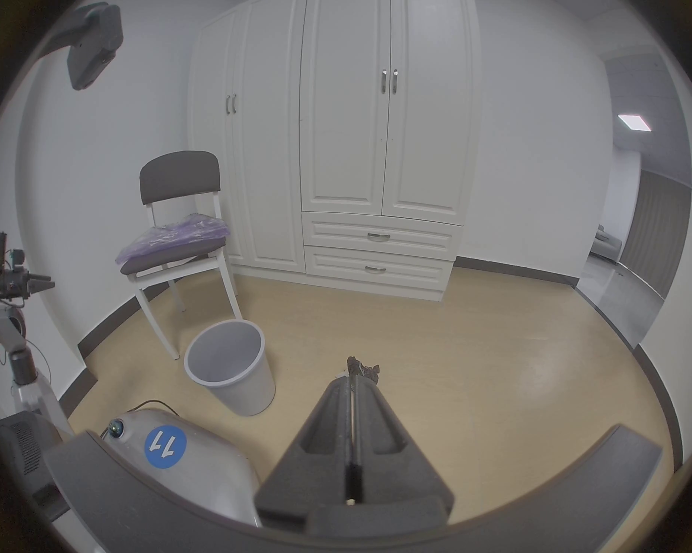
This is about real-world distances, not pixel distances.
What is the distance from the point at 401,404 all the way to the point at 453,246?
28.74 inches

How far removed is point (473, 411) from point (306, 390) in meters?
0.575

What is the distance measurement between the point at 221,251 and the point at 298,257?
1.676 ft

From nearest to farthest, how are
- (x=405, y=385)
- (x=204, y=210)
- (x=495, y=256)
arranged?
(x=405, y=385) < (x=204, y=210) < (x=495, y=256)

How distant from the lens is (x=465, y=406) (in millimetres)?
506

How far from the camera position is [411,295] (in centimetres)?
105.6

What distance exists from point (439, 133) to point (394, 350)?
3.039 ft

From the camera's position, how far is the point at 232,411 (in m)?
0.468

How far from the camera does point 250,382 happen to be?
41.4 cm

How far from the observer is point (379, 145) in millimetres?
727

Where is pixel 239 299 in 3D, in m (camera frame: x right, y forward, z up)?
(-0.615, 1.023, -0.133)

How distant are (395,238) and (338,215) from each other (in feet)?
0.980

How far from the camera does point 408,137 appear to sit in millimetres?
684

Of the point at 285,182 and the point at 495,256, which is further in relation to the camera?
the point at 495,256

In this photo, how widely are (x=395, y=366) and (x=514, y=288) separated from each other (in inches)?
48.43

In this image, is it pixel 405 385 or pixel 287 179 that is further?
pixel 287 179

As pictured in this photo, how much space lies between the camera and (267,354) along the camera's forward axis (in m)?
0.714

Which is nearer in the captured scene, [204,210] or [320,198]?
[320,198]

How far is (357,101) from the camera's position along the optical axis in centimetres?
64.7

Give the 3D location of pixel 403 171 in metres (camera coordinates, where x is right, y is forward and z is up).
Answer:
(0.250, 0.759, 0.459)

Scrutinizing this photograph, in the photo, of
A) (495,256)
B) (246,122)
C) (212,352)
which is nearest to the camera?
(212,352)

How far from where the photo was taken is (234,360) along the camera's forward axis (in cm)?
57.5

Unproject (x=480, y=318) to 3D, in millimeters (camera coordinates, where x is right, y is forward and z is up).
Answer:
(735, 905, -227)
